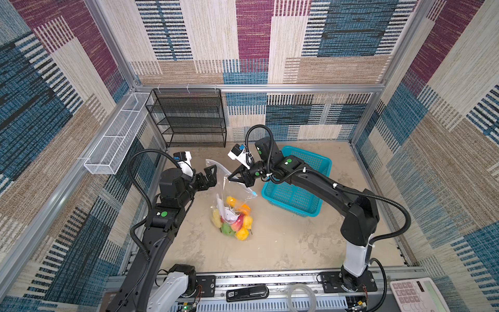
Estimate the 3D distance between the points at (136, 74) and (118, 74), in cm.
7.5
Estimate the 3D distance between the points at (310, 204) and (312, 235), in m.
0.15
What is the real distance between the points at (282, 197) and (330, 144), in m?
0.50
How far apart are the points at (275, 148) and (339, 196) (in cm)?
23.5
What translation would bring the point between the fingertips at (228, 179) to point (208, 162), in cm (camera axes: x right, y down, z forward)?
-8.8, -6.2, 5.0
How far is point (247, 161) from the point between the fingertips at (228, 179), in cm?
12.2
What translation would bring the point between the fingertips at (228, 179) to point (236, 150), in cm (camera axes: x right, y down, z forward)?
3.7, -10.5, -8.0
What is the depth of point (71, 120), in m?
0.62
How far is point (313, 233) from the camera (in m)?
0.87
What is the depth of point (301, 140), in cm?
127.5
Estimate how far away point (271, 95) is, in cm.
102.2
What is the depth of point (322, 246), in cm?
84.2
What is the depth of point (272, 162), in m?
0.63
